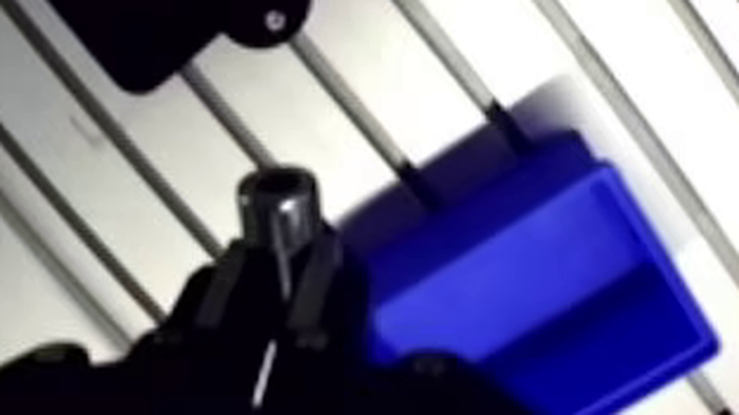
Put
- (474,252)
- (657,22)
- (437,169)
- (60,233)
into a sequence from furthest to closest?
(60,233) → (437,169) → (657,22) → (474,252)

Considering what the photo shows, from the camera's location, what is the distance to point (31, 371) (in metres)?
0.126

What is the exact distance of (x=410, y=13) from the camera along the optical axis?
0.411 m

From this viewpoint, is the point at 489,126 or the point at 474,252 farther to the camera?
the point at 489,126

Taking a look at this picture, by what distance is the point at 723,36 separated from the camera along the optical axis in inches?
15.57

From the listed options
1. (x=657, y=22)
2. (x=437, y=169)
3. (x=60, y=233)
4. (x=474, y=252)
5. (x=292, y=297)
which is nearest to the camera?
(x=292, y=297)

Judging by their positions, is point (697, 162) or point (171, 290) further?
point (171, 290)

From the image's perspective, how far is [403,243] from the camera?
421 mm

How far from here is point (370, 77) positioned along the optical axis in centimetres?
41.5

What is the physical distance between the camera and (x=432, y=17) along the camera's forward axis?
0.410m

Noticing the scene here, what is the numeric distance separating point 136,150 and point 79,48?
0.058 meters

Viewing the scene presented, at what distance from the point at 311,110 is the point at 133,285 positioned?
13.7cm

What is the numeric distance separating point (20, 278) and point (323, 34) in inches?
8.06

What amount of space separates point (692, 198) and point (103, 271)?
302 mm

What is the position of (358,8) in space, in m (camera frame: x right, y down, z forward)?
(-0.005, -0.090, 0.406)

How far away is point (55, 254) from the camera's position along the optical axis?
18.04 inches

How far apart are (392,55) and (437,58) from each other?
0.81 inches

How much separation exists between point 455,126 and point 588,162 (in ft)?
0.257

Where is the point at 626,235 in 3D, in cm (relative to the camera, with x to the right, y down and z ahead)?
(12.4, 1.4, 42.9)

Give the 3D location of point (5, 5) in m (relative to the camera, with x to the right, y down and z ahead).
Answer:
(-0.182, -0.098, 0.419)

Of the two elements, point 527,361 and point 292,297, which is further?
point 527,361

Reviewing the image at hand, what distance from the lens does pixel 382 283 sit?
0.390m

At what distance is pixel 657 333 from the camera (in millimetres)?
393
